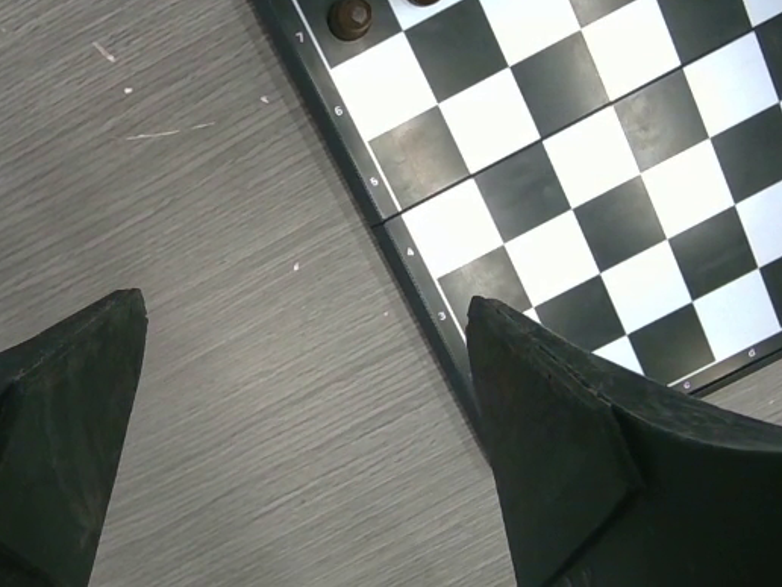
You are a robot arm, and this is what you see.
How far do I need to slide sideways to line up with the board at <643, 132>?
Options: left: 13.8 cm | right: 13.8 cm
right: 13.8 cm

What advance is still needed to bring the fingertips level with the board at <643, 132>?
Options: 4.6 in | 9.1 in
4.6 in

